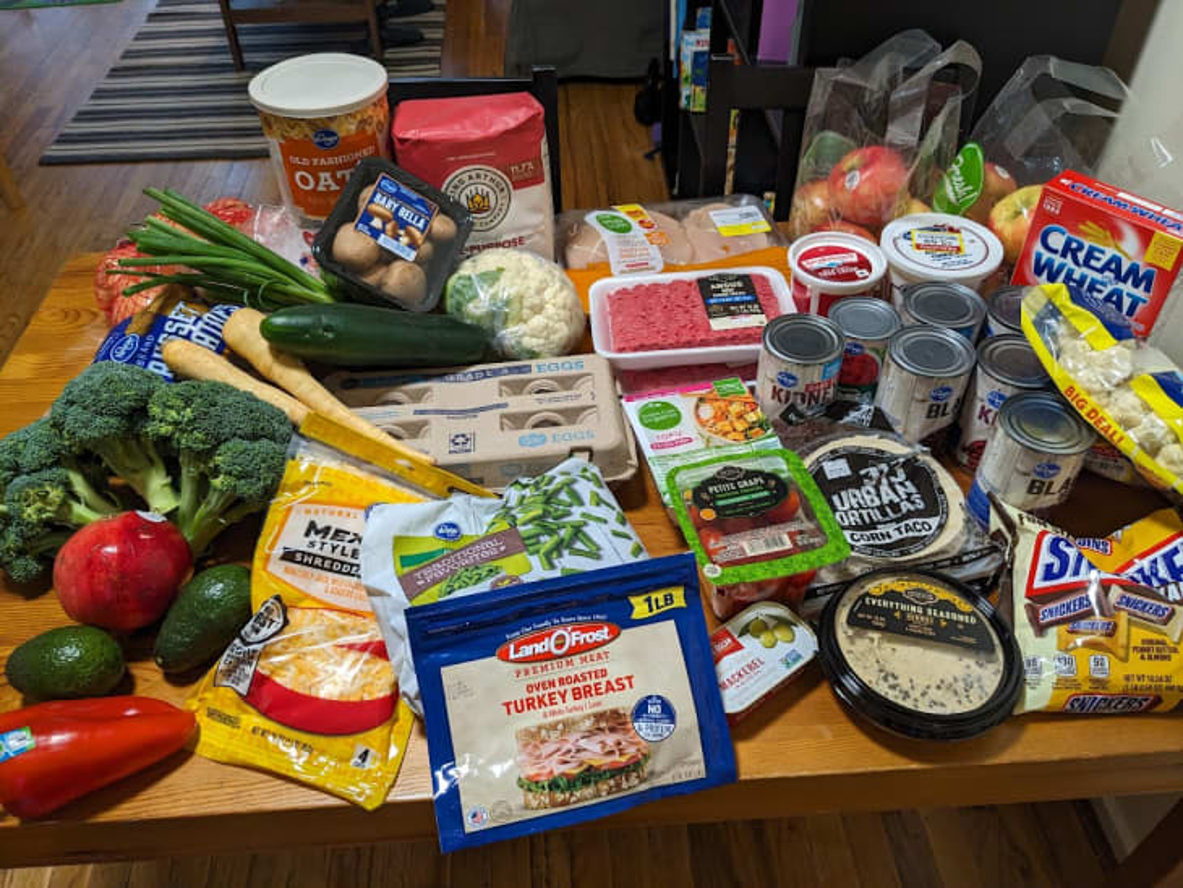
> Which of the shredded cheese bag at pixel (318, 626) and the egg carton at pixel (499, 417) is the camera farther from?
The egg carton.
> Could you work out the distance between the plastic grocery bag at pixel (1050, 140) and the egg carton at pixel (499, 417)?
About 62.9 centimeters.
> How far does the zucchini extend at its longest?
About 20.2 centimeters.
> How long is the egg carton at pixel (499, 417) in actual size?
About 26.8 centimeters.
> Work out whether the zucchini or the deli meat package at pixel (569, 700) is the more distant one.
The zucchini.
> Please work out how wide the zucchini is.
About 5.2 centimeters.
> how far is it the deli meat package at pixel (569, 700) to the shredded cheese bag at pixel (318, 626)
About 20.6 centimeters.
